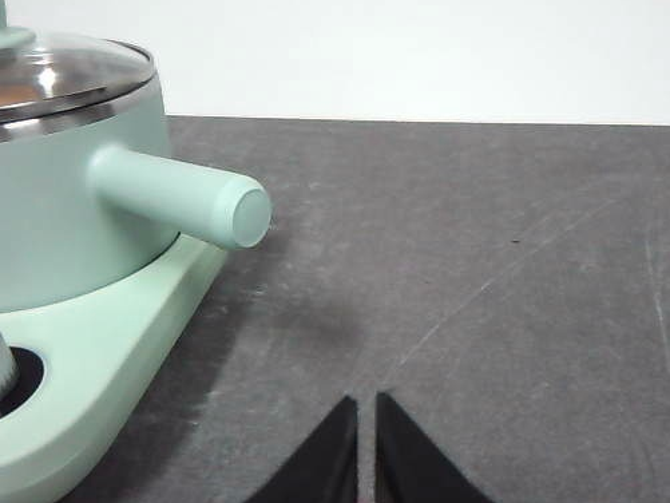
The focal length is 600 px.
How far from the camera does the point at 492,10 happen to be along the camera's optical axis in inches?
25.50

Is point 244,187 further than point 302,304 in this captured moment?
No

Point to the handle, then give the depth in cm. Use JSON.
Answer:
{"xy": [181, 199], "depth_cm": 25.4}

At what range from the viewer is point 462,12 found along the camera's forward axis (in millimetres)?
653

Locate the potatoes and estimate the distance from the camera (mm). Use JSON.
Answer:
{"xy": [0, 95], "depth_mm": 260}

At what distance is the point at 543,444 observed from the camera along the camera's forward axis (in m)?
0.280

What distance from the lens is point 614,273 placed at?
1.350ft

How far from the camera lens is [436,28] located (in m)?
0.666

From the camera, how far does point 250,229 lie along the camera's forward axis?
0.254 meters

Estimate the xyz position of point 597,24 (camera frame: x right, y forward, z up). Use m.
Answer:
(0.278, 0.638, 0.240)

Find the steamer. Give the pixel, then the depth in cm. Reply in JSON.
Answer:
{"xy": [32, 220], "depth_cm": 27.5}

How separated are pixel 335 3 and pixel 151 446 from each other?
0.531 m

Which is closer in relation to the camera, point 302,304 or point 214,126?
point 302,304

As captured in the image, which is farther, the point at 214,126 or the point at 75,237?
the point at 214,126

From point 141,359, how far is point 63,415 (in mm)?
47

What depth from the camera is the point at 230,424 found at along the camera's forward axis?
0.985 ft

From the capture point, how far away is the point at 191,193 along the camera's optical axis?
0.826 feet

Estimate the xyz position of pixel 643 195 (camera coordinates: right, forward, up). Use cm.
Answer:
(27.0, 52.0, 4.9)

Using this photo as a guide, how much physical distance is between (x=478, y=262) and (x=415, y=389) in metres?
0.145

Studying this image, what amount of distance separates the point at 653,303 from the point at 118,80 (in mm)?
337
